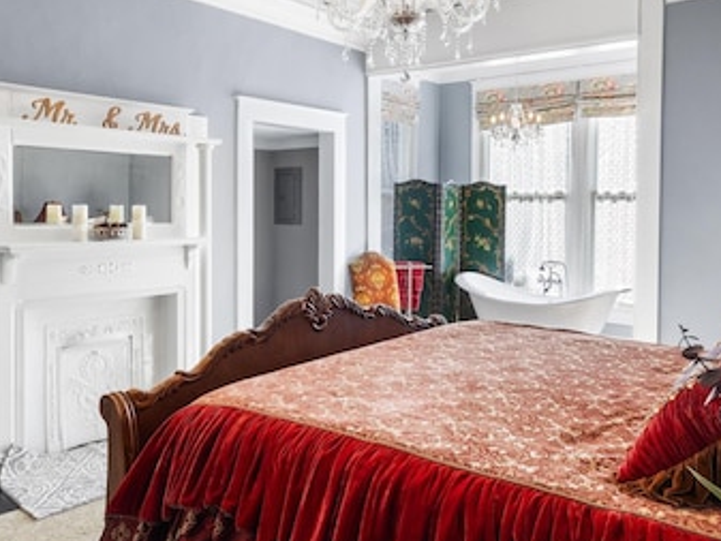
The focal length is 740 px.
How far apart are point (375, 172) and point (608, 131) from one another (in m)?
2.26

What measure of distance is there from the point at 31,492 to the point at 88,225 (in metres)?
1.33

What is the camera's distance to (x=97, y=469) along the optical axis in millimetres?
3619

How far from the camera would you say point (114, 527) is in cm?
204

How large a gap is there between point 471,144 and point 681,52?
123 inches

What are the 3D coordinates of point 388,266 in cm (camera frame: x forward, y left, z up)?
(558, -21, 3)

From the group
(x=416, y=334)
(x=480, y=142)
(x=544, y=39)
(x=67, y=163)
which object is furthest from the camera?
(x=480, y=142)

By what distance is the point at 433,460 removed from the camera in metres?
1.63

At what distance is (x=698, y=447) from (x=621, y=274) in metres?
5.28

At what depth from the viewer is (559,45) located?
15.1ft

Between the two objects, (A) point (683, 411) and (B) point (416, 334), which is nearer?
(A) point (683, 411)

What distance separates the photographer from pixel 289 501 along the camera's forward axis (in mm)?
1744

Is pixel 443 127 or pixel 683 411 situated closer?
pixel 683 411

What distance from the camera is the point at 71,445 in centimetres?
388

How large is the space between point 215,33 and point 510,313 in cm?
294

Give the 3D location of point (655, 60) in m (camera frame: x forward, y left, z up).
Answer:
(4.16, -1.66, 1.18)

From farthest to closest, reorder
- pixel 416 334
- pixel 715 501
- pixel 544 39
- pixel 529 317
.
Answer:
pixel 529 317 > pixel 544 39 > pixel 416 334 > pixel 715 501

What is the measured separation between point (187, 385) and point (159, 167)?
2166mm

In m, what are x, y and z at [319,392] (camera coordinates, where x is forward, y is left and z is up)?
(2.13, 0.12, -0.35)

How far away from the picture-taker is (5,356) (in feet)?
11.4

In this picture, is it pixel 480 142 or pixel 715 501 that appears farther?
pixel 480 142

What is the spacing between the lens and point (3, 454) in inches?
138

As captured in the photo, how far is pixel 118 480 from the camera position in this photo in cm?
211
